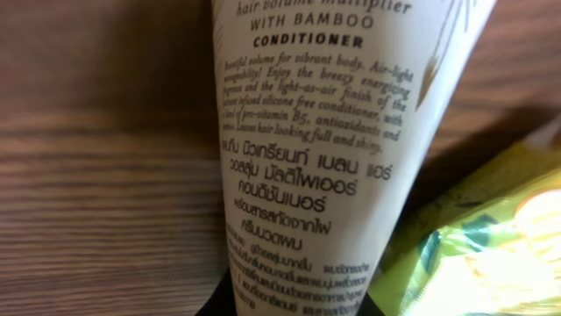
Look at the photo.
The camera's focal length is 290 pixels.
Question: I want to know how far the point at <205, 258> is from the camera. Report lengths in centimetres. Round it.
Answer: 13 cm

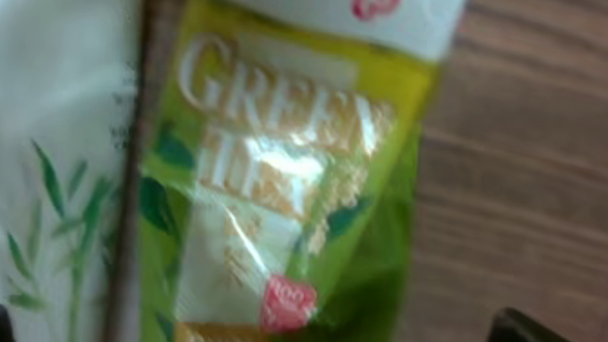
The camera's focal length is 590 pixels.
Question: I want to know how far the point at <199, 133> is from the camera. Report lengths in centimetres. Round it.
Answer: 13 cm

